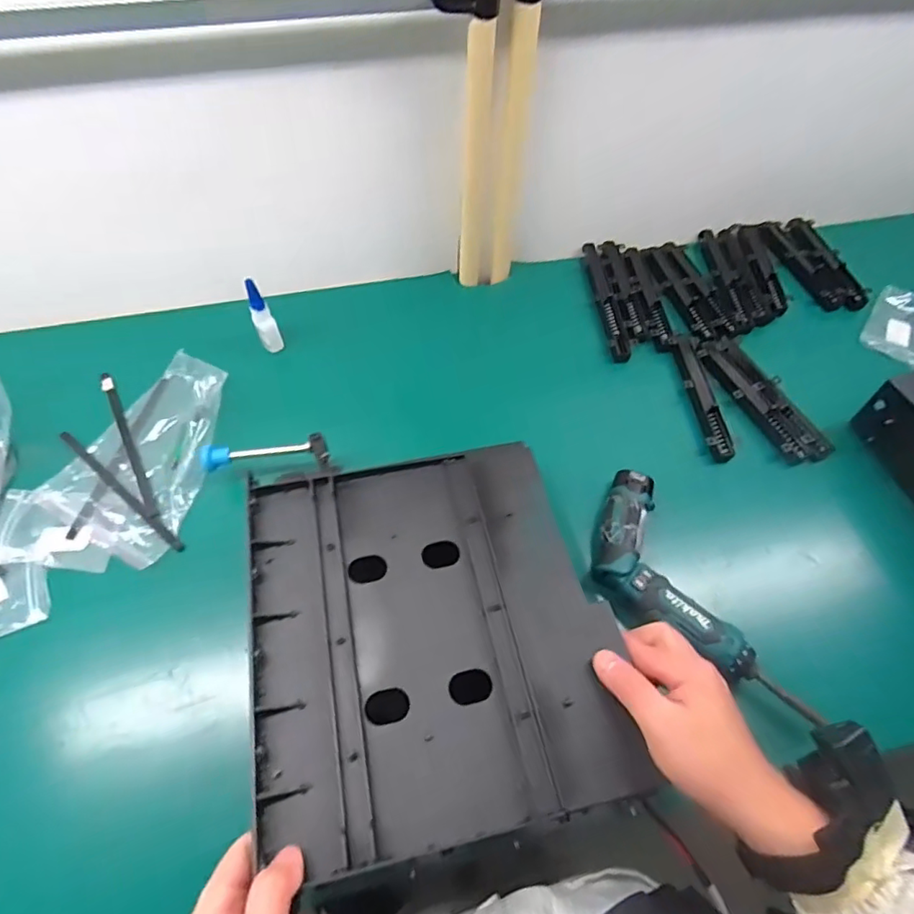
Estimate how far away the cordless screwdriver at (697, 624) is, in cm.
55.0
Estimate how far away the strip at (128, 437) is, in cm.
65.3
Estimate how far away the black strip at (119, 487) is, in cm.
62.1
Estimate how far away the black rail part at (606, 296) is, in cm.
76.4
